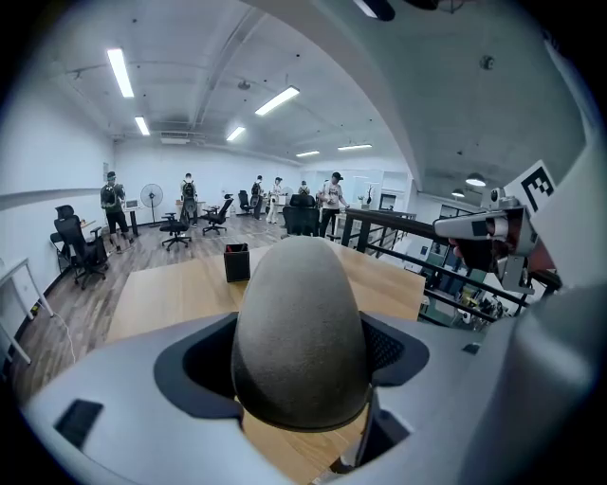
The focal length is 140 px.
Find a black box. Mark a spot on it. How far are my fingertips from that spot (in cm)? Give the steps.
Where the fingertips would meet: at (310, 306), depth ≈ 11.0 cm
Black box: at (237, 263), depth ≈ 47.5 cm
Forward = object depth - fingertip depth = 47.5 - 11.0 = 36.5 cm
Right of the fingertips ≈ -23.1 cm
Down from the fingertips ≈ 2.7 cm
Total distance = √(forward² + right² + down²) = √(36.5² + (-23.1)² + 2.7²) = 43.3 cm
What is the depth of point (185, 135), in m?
3.088
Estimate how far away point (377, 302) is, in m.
0.448
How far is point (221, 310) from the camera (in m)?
0.356
